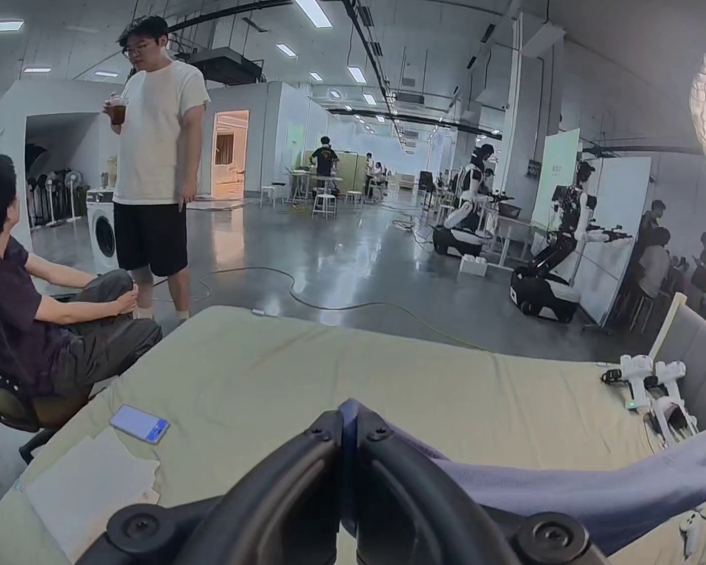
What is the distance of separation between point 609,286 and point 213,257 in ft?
13.43

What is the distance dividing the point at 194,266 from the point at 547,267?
3.39 meters

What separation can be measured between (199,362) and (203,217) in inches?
183.33

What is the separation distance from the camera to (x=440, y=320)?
2.12 meters

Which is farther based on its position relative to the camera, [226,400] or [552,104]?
[552,104]

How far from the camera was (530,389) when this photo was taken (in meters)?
0.75

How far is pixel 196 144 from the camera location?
1047 mm

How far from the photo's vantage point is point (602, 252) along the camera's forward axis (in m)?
2.28

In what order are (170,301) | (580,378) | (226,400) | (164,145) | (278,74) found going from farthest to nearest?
(278,74), (170,301), (164,145), (580,378), (226,400)

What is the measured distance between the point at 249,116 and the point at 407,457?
729.1cm

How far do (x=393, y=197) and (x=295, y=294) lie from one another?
4.64 m

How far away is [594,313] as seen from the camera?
227.4 cm

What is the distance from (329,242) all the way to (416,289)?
1571mm

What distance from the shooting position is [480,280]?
3.11 metres

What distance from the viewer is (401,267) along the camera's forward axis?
316.1 cm

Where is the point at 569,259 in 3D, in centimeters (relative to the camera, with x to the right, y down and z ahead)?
(274.0, -31.9, 299.1)

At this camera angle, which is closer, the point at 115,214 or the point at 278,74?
the point at 115,214

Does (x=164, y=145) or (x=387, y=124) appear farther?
(x=387, y=124)

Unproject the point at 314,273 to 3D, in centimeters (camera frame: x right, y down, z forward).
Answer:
(-36.8, -8.6, 274.3)

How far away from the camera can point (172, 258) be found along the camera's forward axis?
1.22m

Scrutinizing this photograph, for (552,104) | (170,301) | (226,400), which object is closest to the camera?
(226,400)

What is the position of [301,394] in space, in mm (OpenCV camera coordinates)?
(-128, 278, 672)

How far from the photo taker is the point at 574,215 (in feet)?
6.69
